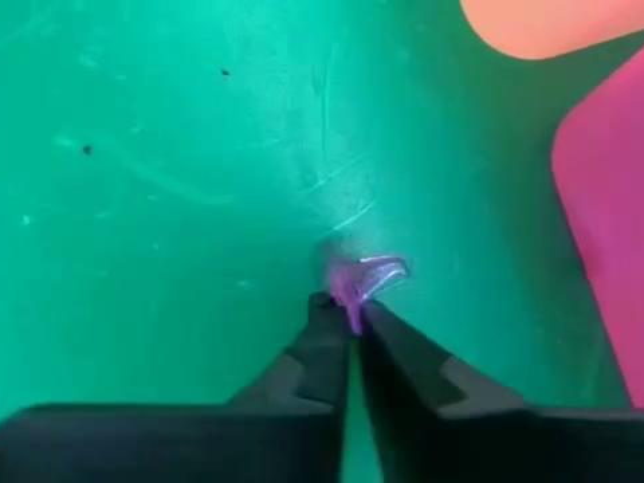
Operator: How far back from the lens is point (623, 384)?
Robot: 133 mm
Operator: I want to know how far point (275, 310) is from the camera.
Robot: 124 mm
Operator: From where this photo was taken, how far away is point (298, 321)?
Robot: 125 mm
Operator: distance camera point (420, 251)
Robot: 130 mm
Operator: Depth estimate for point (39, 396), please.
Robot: 116 mm
